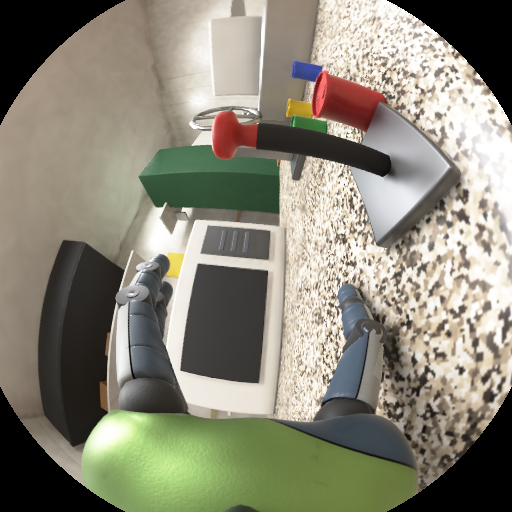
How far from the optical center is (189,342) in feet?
1.229

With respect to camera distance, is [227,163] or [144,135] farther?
[144,135]

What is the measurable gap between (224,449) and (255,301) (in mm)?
421

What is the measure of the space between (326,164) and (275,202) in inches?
64.24

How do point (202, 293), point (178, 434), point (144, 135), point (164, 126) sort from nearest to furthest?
point (178, 434), point (202, 293), point (144, 135), point (164, 126)

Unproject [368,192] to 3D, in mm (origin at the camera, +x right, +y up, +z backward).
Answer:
(77, 44, -96)

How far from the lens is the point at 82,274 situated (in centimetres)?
95.5

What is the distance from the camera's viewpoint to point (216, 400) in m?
0.316

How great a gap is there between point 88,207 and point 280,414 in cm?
258.3

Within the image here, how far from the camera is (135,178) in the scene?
86.54 inches

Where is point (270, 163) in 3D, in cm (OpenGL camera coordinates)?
(14.1, 90.1, -152.0)

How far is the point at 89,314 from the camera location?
100.4cm

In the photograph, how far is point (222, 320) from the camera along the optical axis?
404 millimetres

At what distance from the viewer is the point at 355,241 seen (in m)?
0.134

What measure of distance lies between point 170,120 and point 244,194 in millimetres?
2878

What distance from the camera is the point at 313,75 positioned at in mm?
173

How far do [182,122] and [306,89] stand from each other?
12.128 ft

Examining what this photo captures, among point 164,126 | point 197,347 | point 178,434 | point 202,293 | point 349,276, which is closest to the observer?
point 178,434

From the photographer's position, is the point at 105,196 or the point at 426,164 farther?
the point at 105,196

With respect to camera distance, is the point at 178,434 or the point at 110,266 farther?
the point at 110,266

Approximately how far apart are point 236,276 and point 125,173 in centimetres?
278.6

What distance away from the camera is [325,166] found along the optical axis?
209 millimetres

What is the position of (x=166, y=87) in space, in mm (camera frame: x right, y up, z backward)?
(-1677, 3158, -1815)
